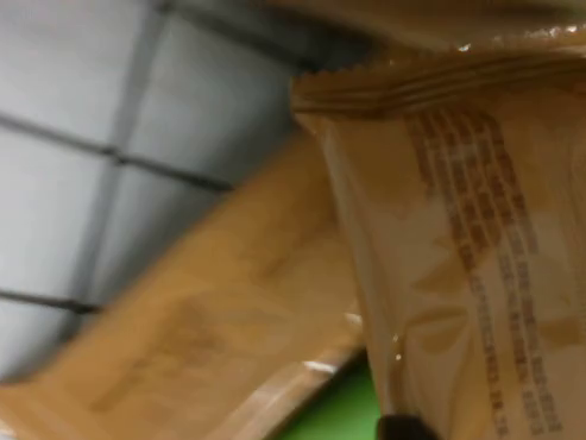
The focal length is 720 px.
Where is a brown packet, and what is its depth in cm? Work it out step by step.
Position in the image: (176, 385)
Endpoints: (143, 277), (271, 431)
Size in the image = √((271 − 143)² + (431 − 277)²) = 200 px
Real size ≈ 5.9 cm
Distance from the camera = focal length × real size / size in the image = 720 × 5.9 / 200 = 21.2 cm
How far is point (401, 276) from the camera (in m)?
0.110
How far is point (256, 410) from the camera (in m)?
0.204
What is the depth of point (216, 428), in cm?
20.2
